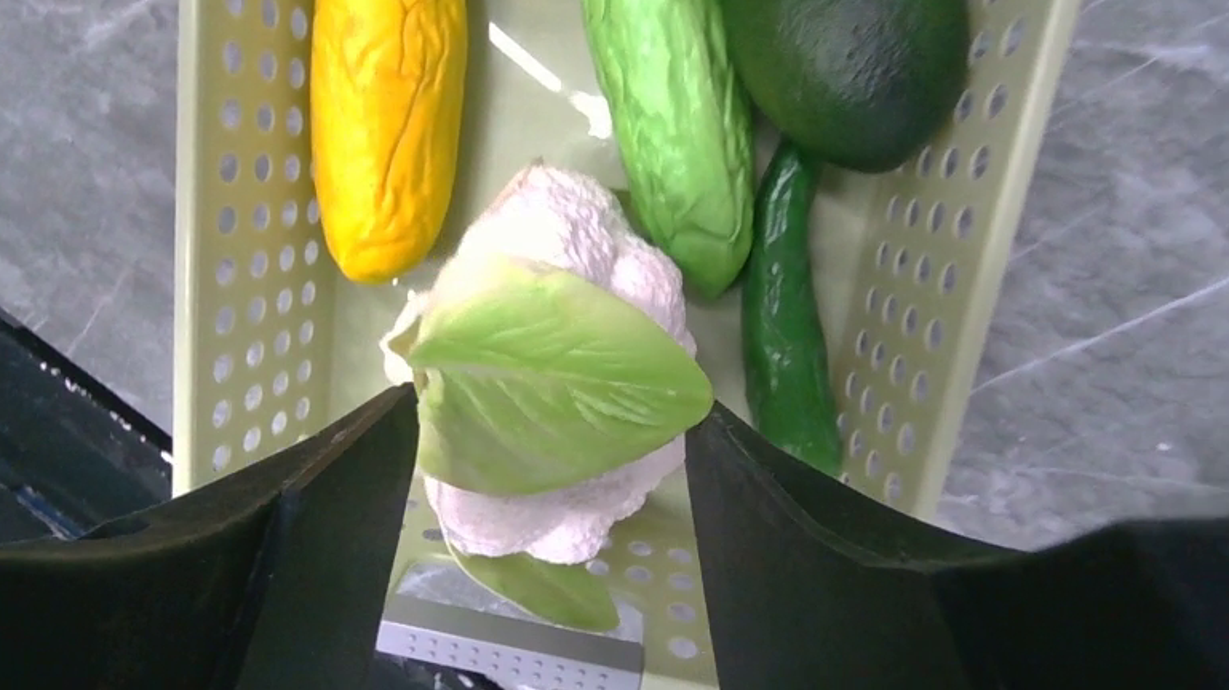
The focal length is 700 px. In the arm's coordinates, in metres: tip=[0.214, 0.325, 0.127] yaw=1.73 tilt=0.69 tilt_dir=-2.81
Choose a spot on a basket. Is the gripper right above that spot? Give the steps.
Basket: at (280, 326)
Spot straight below the gripper: (546, 403)
Offset right in the image ≈ -0.108 m
Offset up in the image ≈ -0.001 m
Image right, in the arm's axes = (cos(yaw), sin(yaw)) = (cos(1.73), sin(1.73)) = (-0.159, 0.987)
Image up, in the arm's axes = (-sin(yaw), cos(yaw)) = (-0.987, -0.159)
Move = offset right × image right + offset up × image up = -0.108 × (-0.159, 0.987) + (-0.001) × (-0.987, -0.159) = (0.018, -0.106) m
Target = tip + move = (0.214, 0.325) + (0.018, -0.106) = (0.232, 0.219) m
Distance to move = √(0.018² + (-0.106)²) = 0.108 m
Lined up (within 0.02 m)? 0.108 ≥ 0.02, so no
